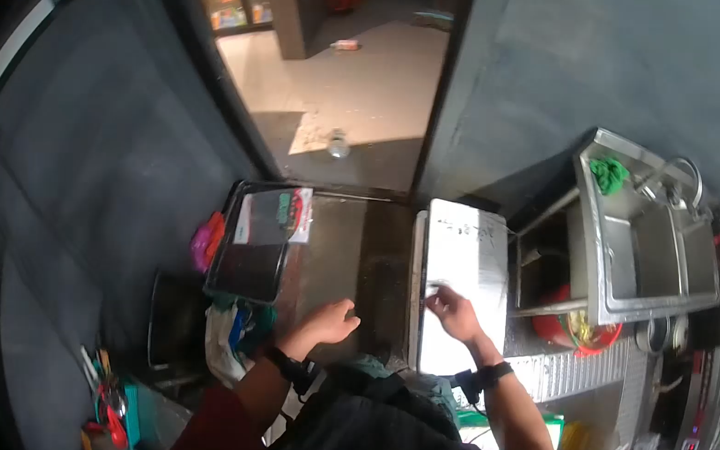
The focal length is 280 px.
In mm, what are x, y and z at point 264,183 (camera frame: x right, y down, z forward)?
(-497, -213, 1410)

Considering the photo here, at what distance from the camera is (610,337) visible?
0.916 metres

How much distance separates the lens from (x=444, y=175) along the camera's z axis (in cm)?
112.1

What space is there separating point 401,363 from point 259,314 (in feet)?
2.368

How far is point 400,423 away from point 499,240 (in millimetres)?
1031

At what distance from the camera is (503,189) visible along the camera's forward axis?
3.827 feet

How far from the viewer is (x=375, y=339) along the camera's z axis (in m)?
1.301

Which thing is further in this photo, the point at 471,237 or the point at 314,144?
the point at 314,144

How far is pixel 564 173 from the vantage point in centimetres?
93.5

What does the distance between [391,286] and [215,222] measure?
36.63 inches

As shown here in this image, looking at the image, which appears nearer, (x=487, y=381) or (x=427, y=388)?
(x=487, y=381)

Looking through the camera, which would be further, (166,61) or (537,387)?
(537,387)

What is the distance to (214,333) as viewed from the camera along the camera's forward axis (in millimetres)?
1082

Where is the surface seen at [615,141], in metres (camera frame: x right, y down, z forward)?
(0.856, -0.288, 0.633)

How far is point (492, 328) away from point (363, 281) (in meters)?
0.667

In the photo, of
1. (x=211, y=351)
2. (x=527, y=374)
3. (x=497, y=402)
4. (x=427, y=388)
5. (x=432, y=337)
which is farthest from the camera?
(x=527, y=374)

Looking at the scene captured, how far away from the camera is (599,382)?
3.623ft

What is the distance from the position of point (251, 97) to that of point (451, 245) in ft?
6.386

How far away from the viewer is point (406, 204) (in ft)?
5.013

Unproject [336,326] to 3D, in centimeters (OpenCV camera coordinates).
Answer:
(-4.6, 18.3, 49.1)

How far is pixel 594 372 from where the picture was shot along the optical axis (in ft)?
3.820

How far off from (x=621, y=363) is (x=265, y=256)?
2.321 metres

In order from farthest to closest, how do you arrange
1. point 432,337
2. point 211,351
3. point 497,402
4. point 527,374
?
1. point 527,374
2. point 211,351
3. point 432,337
4. point 497,402
